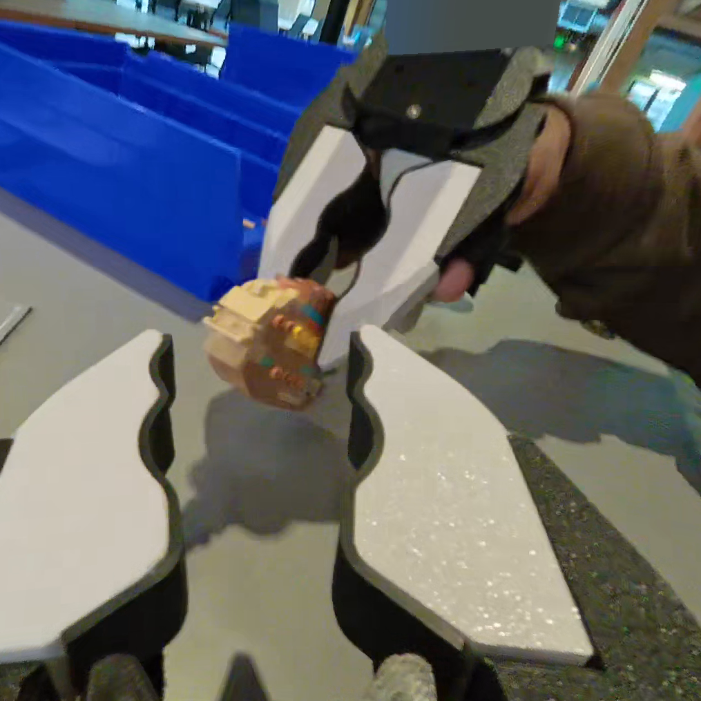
- more distant: point (490, 181) or point (381, 454): point (490, 181)
- lens-to-point (554, 208) distance: 31.9 cm
- true distance point (381, 454) to point (1, 128): 42.0 cm
- depth to point (199, 344): 31.8 cm
- measured depth of point (593, 567): 7.6 cm
- point (1, 128) depth value: 37.2 cm
- depth at point (104, 362): 10.6 cm
